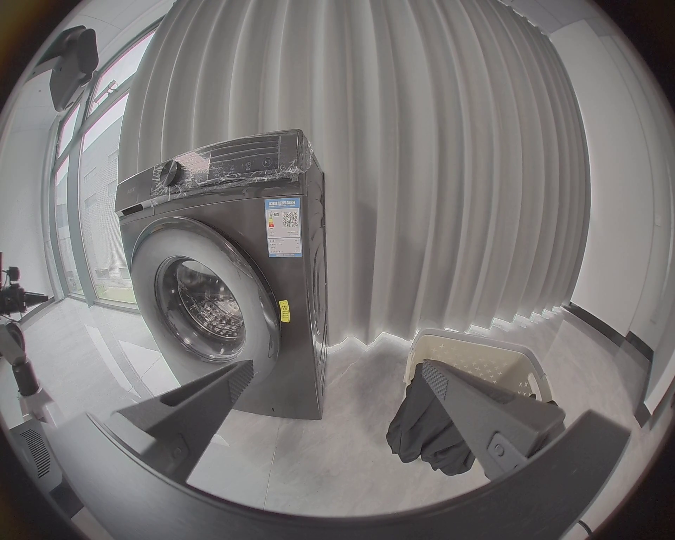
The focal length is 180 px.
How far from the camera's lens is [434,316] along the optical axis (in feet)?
2.981

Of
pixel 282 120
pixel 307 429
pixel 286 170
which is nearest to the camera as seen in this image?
pixel 286 170

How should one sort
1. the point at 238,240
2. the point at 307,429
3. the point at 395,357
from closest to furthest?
the point at 238,240 < the point at 307,429 < the point at 395,357

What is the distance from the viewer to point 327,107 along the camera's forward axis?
0.569 m

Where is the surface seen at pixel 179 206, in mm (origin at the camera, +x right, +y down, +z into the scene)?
(-340, -137, 306)

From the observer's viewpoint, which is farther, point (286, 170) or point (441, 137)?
point (441, 137)

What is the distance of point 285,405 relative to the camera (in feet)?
1.634

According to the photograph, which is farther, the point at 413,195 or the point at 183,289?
the point at 413,195

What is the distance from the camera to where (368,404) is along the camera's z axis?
1.992 ft

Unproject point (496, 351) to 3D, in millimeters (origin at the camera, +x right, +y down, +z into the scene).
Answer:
(477, 245, 413)

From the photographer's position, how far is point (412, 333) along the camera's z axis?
3.021ft

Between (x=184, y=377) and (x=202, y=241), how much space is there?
0.585 meters

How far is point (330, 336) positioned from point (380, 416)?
429 mm

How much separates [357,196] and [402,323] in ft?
2.250

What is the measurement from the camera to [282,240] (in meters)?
0.334

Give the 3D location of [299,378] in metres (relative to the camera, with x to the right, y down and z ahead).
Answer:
(-0.104, 0.296, 0.448)

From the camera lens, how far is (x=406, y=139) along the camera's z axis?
0.671 meters

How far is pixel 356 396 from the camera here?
0.647 m

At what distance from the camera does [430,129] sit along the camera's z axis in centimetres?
59.7

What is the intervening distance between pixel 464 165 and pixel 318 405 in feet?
3.607

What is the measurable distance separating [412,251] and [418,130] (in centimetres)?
54.3

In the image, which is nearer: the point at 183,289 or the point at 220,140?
the point at 183,289

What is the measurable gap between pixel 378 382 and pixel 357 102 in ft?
3.997
